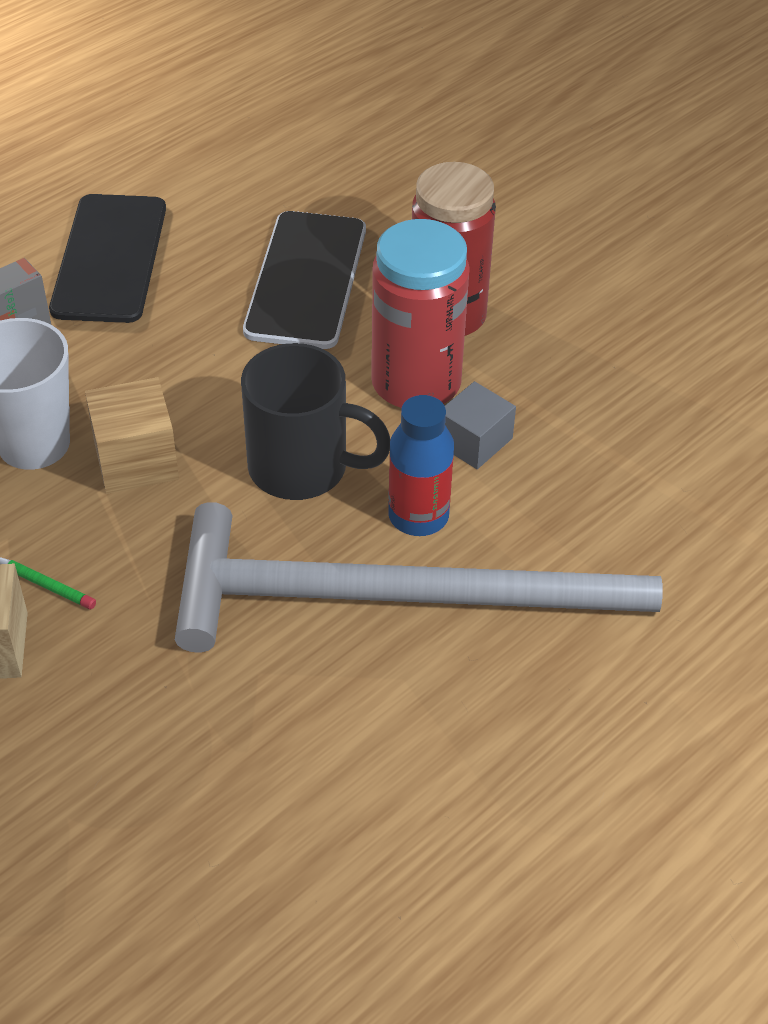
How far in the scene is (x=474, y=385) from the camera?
1161 millimetres

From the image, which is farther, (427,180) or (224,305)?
(224,305)

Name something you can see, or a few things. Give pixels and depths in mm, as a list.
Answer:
- cup [39,404]: 1091 mm
- phone [305,280]: 1276 mm

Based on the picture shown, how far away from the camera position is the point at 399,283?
109.8 centimetres

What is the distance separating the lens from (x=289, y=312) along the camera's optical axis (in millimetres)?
1251

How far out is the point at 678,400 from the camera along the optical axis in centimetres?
120.4

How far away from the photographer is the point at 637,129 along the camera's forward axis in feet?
4.697

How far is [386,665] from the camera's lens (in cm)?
103.8

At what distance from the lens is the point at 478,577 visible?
1055 millimetres

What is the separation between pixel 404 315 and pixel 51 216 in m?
0.391

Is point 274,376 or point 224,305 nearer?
point 274,376

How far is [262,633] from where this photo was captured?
41.48 inches

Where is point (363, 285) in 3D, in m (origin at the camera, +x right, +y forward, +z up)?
(-0.017, 1.286, 0.187)

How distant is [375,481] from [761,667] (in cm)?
30.5

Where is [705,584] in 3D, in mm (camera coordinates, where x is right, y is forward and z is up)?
(224, 1086, -50)

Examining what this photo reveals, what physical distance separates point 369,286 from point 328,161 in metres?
0.172

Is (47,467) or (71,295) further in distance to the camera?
(71,295)

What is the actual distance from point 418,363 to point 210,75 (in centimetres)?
48.8
